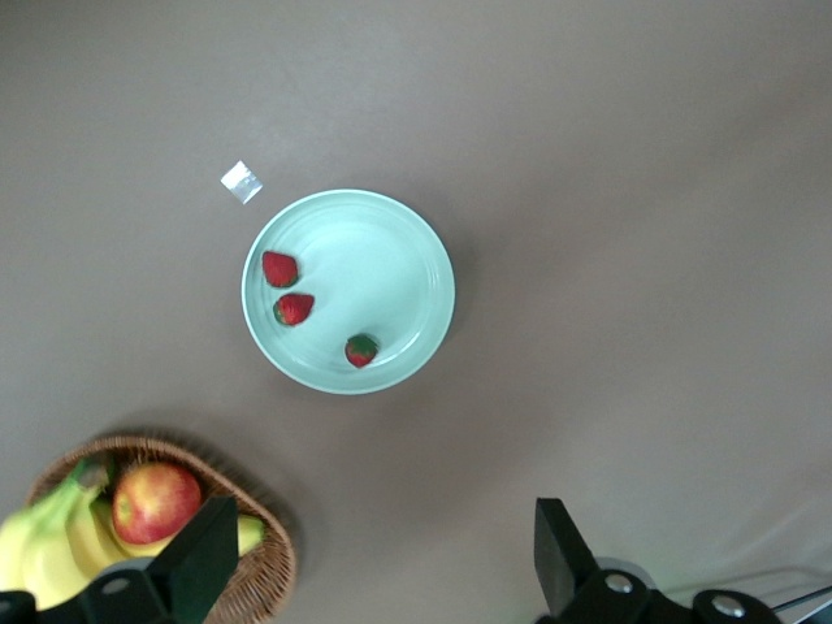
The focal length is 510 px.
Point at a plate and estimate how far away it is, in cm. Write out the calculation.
Position in the image: (384, 254)
Endpoints: (241, 292), (455, 292)
Span in pixels = 455 − 241 = 214 px
Physical span ≈ 20.0 cm
Distance from the camera = focal length × physical span / span in pixels = 510 × 20.0 / 214 = 47.7 cm
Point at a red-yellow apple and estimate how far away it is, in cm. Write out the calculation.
Position in the image: (156, 502)
Endpoints: (151, 463), (162, 541)
Span in pixels = √((162 − 151)² + (541 − 463)²) = 79 px
Physical span ≈ 7.1 cm
Distance from the camera = focal length × physical span / span in pixels = 510 × 7.1 / 79 = 45.8 cm
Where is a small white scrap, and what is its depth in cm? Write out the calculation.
Position in the image: (241, 182)
Endpoints: (230, 170), (253, 194)
Span in pixels = √((253 − 230)² + (194 − 170)²) = 33 px
Physical span ≈ 2.9 cm
Distance from the camera = focal length × physical span / span in pixels = 510 × 2.9 / 33 = 44.8 cm
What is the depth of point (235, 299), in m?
0.489
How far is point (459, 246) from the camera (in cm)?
49.9
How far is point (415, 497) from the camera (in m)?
0.571
